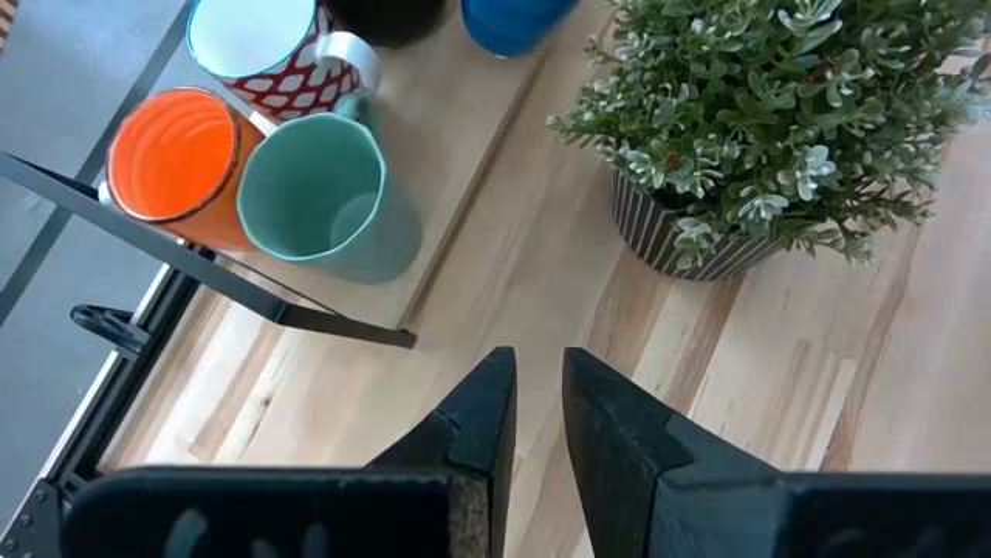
Prompt: Would a gripper entering from the left border of the photo reach the teal-green mug at x=329, y=216 sooner than one entering from the right border?
Response: yes

Prompt: Is the orange mug at x=183, y=144 closer to the left or right edge of the photo?
Response: left

